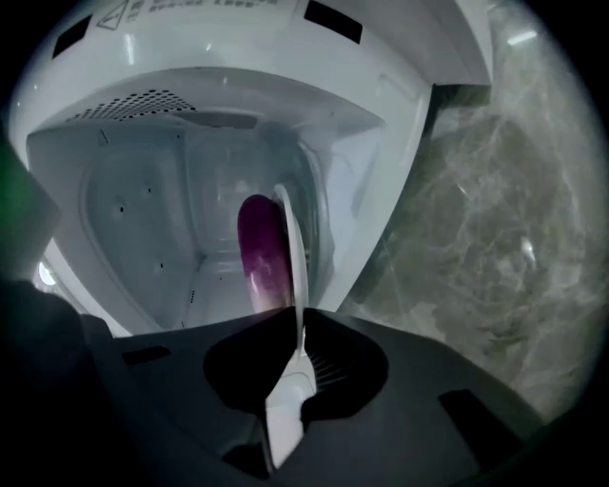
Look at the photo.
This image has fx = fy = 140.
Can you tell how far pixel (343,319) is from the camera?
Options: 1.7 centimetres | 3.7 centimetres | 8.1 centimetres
8.1 centimetres
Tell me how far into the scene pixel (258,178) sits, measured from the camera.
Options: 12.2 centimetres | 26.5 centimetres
26.5 centimetres
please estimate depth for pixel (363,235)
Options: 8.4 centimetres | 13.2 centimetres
8.4 centimetres
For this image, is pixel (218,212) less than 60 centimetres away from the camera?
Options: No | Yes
Yes
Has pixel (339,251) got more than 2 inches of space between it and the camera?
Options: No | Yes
Yes
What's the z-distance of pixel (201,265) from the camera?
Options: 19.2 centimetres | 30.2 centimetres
30.2 centimetres
